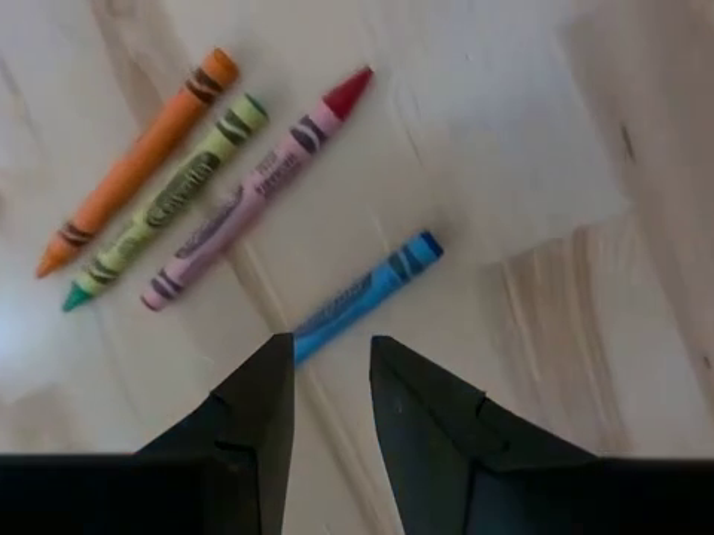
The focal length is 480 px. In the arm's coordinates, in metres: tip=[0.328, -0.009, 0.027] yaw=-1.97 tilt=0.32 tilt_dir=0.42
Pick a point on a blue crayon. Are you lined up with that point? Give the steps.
Blue crayon: at (363, 294)
Spot straight below the gripper: (349, 327)
Gap right in the image ≈ 0.004 m
Gap up in the image ≈ 0.009 m
Image right, in the arm's axes = (cos(yaw), sin(yaw)) = (cos(-1.97), sin(-1.97)) = (-0.389, -0.921)
Image up, in the arm's axes = (-sin(yaw), cos(yaw)) = (0.921, -0.389)
Move = gap right × image right + gap up × image up = 0.004 × (-0.389, -0.921) + 0.009 × (0.921, -0.389) = (0.007, -0.007) m
Target = tip + move = (0.328, -0.009) + (0.007, -0.007) = (0.335, -0.016) m
Distance to move = √(0.007² + (-0.007)²) = 0.010 m
Lined up (within 0.02 m)? 0.010 < 0.02, so yes
